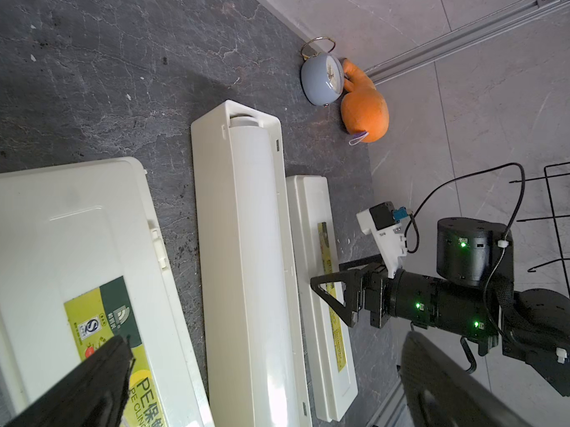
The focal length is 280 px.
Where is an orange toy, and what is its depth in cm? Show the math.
Location: (365, 111)
Edges: (341, 102), (383, 97)
Size in pixels = √((383 - 341)² + (102 - 97)²) = 42 px
Real size ≈ 8.9 cm
Depth = focal length · real size / size in pixels = 280 · 8.9 / 42 = 59.3 cm
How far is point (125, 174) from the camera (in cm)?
16.5
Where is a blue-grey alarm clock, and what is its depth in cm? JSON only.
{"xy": [321, 71], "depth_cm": 50.4}
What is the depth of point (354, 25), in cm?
59.9
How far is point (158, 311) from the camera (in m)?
0.17
